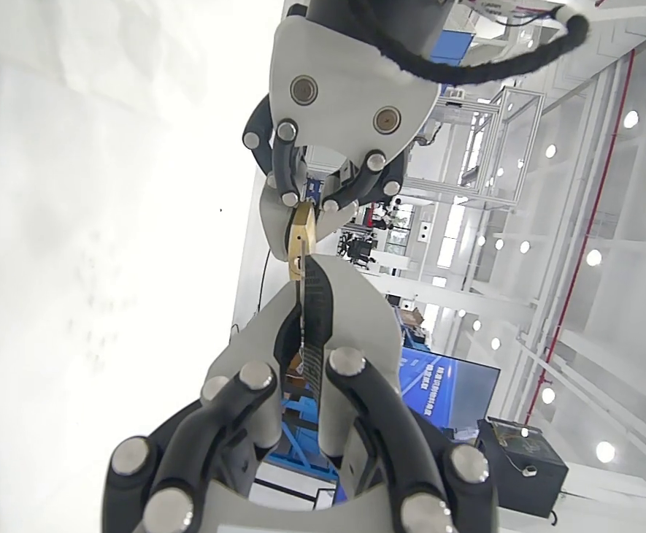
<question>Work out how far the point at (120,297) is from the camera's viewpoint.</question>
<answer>11.0 inches</answer>
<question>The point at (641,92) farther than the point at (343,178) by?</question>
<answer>172.4 inches</answer>
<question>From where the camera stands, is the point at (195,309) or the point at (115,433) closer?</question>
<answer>the point at (115,433)</answer>
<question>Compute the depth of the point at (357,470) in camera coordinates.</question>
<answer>3.1 inches</answer>
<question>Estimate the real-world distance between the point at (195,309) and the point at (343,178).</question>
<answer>11.9 inches</answer>
